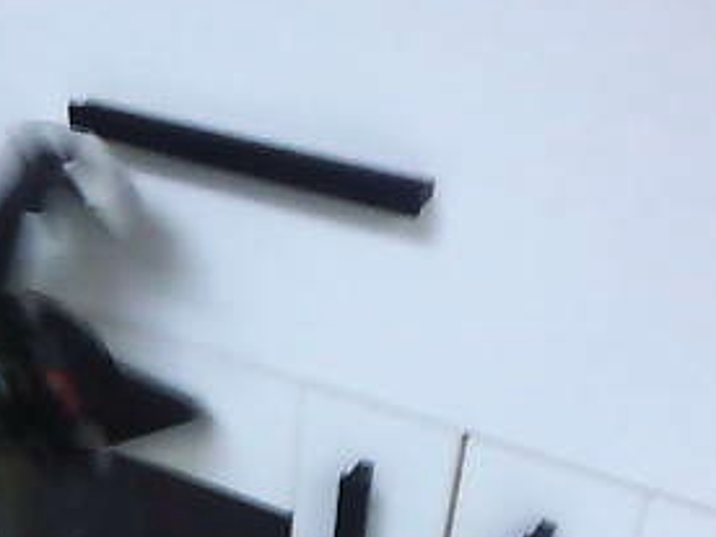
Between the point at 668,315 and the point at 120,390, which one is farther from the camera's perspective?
the point at 120,390

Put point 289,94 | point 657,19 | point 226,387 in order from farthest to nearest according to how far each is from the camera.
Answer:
point 226,387, point 289,94, point 657,19

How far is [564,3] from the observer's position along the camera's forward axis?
0.386m

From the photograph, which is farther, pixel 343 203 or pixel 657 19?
pixel 343 203

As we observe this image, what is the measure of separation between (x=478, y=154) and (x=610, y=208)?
4.7 centimetres

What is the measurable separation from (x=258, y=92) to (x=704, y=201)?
0.157m

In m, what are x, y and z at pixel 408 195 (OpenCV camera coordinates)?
(0.017, -0.025, 0.418)

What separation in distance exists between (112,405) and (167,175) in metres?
0.098

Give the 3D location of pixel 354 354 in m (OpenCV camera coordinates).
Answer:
(-0.001, 0.034, 0.470)

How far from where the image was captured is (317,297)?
1.529 feet

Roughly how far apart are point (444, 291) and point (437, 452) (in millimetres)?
72

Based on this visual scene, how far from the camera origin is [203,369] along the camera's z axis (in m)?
0.505

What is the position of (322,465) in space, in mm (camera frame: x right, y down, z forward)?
(-14, 84, 500)

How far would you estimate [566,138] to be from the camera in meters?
0.402

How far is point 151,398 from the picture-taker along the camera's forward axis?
1.642 ft

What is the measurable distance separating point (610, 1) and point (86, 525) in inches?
14.23

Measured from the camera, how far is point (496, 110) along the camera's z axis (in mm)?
407

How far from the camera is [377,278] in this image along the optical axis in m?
0.452

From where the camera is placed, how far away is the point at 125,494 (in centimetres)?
56.3

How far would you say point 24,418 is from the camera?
435mm

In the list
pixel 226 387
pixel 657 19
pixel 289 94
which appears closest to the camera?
pixel 657 19

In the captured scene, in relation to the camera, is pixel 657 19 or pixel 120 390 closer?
pixel 657 19

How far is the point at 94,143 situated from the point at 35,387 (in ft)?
0.350
